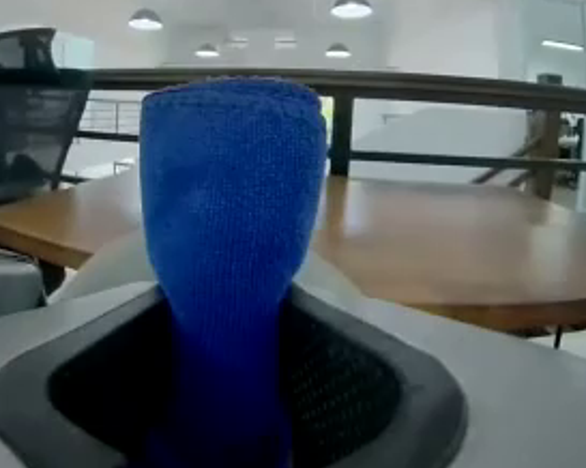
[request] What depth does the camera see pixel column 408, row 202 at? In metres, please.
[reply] 0.647
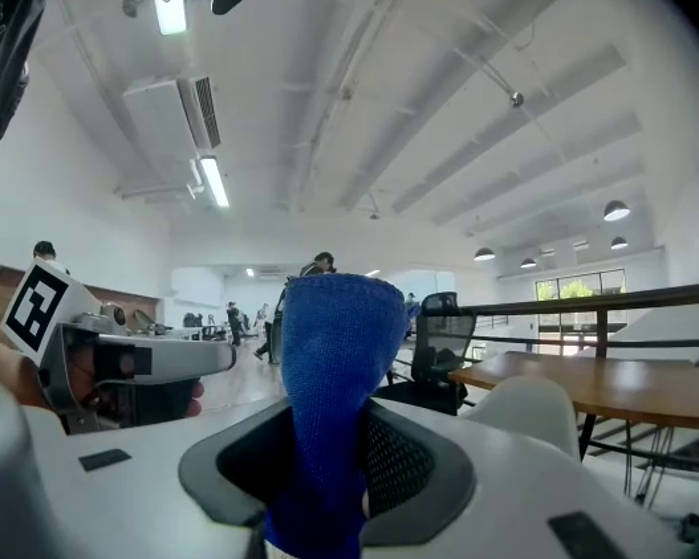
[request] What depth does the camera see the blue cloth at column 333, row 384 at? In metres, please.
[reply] 0.082
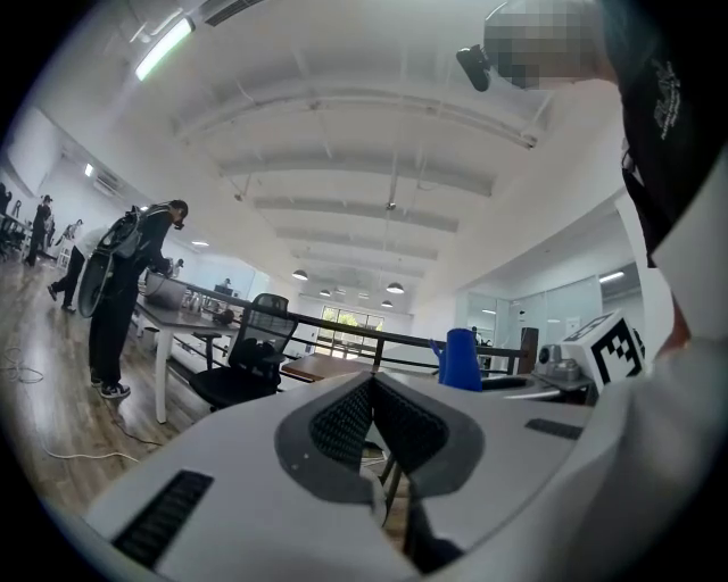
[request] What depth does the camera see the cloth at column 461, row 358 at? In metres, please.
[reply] 0.142
